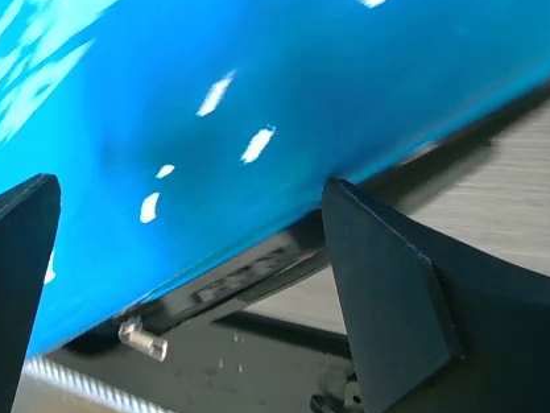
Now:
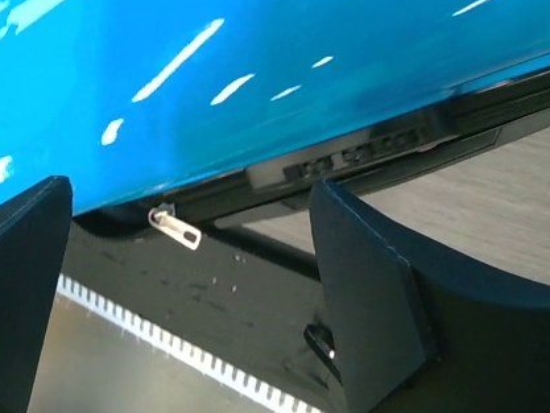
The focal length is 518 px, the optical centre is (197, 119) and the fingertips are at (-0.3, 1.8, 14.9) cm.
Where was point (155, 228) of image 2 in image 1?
[125, 344]
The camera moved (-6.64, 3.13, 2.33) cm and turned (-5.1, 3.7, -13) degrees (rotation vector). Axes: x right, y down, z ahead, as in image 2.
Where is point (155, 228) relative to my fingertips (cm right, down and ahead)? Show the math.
In image 1: (125, 344)
Lens distortion: small
Corrected for the turn = (125, 344) rotated by (5.1, -3.7, 13) degrees = (51, 269)
Disparity in x = 51 - 155 = -104 px
Pixels from centre = 51 - 197 = -146 px
Depth = (focal length * move right - pixels from centre * move ahead) / disparity = (518 * (-6.64) - (-146) * 2.33) / (-104) = (-3439.52 - (-340.18)) / (-104) = -3099.34 / (-104) = 29.8 cm
Right of the camera = (x - centre x) * depth / focal length = (155 - 197) * 29.8 / 518 = -2.4 cm
Down from the camera = (y - centre y) * depth / focal length = (228 - 119) * 29.8 / 518 = 6.3 cm
Offset = (right, down, depth) - fingertips = (-2.4, 6.3, 29.8) - (-0.3, 1.8, 14.9) = (-2.1, 4.5, 14.9) cm
If I closed now, would that point be between the fingertips? no
